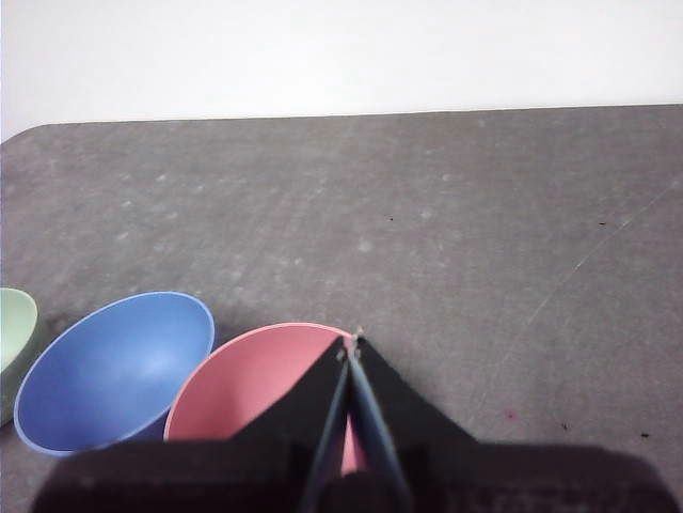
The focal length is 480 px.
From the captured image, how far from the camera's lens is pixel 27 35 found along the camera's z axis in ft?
2.68

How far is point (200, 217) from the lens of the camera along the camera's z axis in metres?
0.62

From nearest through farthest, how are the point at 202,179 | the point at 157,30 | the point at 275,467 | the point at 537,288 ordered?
the point at 275,467 → the point at 537,288 → the point at 202,179 → the point at 157,30

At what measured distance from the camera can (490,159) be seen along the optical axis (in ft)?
2.07

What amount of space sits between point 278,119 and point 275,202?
0.26m

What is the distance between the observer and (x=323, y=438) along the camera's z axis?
8.6 cm

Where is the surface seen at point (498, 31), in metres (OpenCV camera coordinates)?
(0.207, -0.311, 0.673)

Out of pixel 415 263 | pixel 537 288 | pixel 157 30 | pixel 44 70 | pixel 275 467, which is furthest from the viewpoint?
pixel 44 70

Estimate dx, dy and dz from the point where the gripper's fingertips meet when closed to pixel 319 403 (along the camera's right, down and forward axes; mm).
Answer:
(-6, 2, -42)

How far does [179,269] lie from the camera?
543mm

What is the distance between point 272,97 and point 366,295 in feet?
1.55

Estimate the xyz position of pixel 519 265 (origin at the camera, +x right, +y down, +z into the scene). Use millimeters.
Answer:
(167, 10, 477)

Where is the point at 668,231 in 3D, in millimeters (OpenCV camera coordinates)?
(320, -24, 486)

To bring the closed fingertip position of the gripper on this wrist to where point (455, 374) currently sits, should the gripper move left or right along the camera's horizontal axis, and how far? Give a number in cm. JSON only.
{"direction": "right", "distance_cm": 8.6}

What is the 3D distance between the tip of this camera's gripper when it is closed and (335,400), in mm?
37

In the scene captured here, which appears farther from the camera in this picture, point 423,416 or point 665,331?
point 665,331

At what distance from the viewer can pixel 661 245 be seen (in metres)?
0.47

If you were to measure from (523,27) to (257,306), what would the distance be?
0.52 meters

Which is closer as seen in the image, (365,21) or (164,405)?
(164,405)

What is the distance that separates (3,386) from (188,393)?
0.18m

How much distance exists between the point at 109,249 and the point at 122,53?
40.5 cm

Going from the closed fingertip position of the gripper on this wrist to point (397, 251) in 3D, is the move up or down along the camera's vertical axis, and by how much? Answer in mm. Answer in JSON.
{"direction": "up", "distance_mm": 30}

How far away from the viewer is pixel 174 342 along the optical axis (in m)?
0.42

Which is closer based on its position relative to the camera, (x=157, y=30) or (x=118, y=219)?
(x=118, y=219)

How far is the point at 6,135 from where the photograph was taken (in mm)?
965

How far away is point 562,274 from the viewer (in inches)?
18.10

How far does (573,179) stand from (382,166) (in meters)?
0.24
